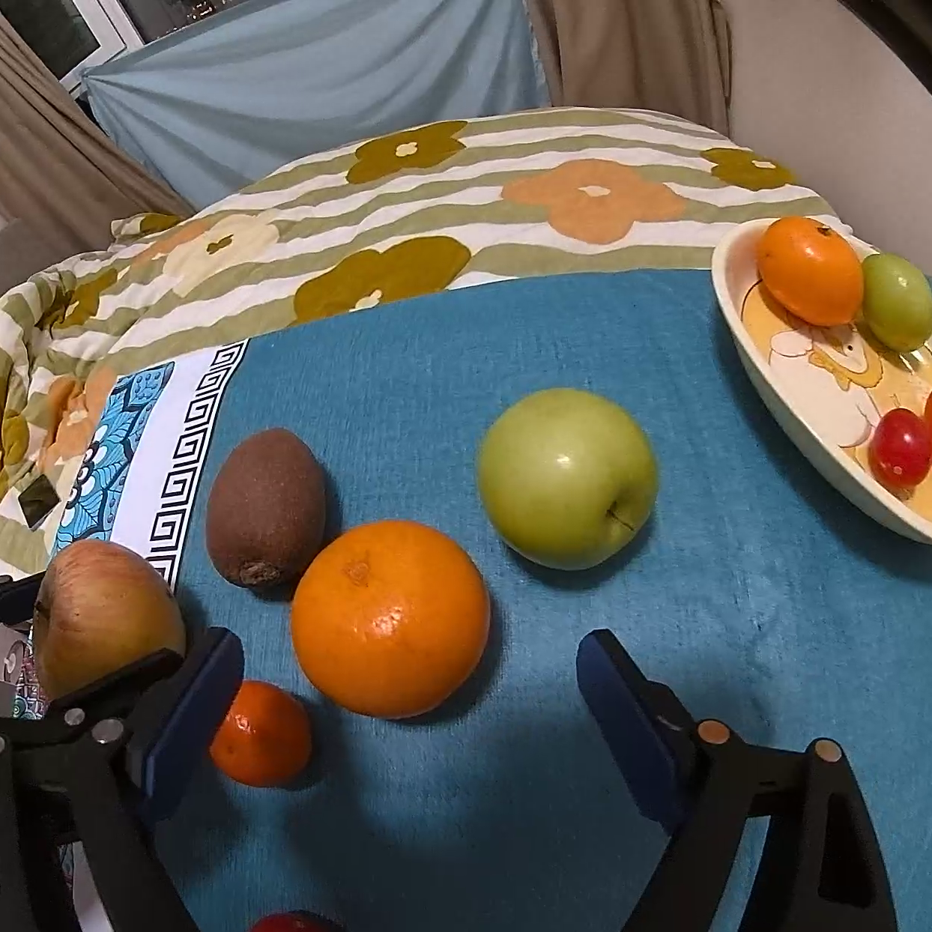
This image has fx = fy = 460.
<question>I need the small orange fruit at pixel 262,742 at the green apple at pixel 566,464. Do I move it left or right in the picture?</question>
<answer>right</answer>
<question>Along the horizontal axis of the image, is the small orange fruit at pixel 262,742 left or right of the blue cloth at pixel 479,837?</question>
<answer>left</answer>
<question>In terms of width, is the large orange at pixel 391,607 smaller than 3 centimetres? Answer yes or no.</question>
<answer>no</answer>
